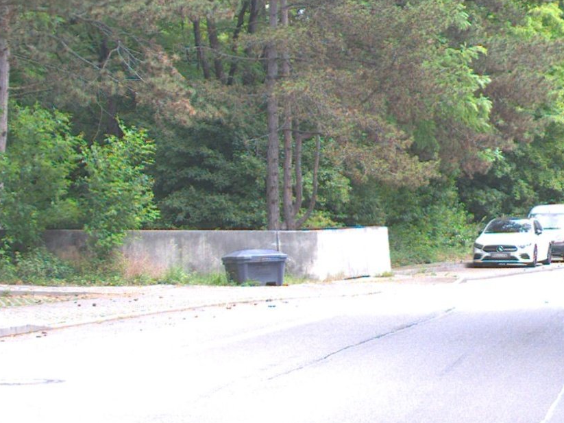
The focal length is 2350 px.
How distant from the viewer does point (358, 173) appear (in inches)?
2369

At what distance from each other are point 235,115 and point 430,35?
539 cm

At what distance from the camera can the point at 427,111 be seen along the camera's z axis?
5444 cm

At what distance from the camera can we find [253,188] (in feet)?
193

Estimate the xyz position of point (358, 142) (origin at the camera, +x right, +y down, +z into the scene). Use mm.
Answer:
(1722, -1536, 52816)

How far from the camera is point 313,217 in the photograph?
55.0m

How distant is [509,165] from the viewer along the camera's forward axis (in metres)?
69.2

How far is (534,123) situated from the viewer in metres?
68.1

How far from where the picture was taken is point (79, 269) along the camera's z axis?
4403 centimetres

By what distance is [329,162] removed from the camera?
60.1 metres

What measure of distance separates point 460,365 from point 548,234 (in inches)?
1761

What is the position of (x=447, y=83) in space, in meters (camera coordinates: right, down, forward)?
(3.81, -2.94, 54.13)

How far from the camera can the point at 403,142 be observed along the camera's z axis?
175 feet

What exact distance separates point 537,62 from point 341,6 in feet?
46.7

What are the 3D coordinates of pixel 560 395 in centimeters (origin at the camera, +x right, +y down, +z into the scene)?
(227, 149, 1901)

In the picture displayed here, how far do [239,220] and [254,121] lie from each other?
310cm
